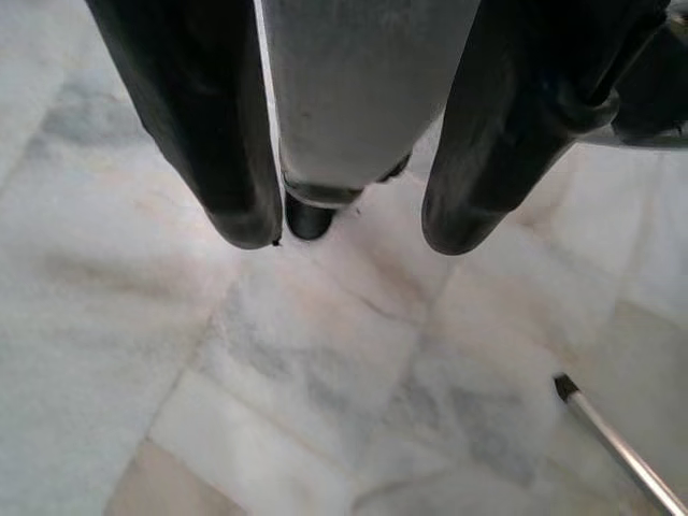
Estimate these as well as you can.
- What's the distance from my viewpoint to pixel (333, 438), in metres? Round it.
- 0.59 m
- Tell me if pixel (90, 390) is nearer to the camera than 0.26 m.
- No
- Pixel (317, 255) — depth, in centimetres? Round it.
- 59 cm
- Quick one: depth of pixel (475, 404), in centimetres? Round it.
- 61 cm
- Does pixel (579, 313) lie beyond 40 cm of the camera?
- Yes
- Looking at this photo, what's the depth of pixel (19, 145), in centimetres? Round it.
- 56 cm
